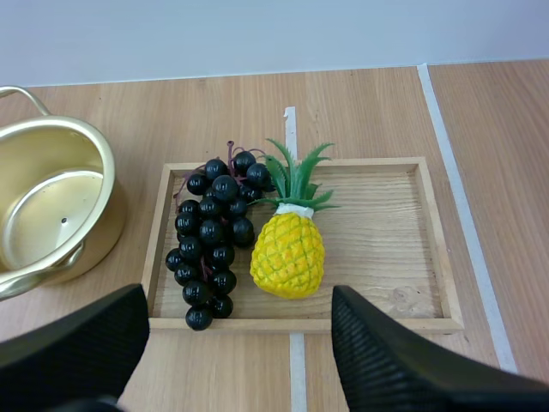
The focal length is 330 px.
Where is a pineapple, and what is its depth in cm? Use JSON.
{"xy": [286, 269], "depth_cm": 23.9}
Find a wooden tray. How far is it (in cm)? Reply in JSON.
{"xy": [383, 238], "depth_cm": 30.5}
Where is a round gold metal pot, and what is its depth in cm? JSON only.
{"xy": [62, 197], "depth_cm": 35.1}
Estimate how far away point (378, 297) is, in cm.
28.1
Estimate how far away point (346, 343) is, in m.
0.10
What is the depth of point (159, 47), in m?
0.39
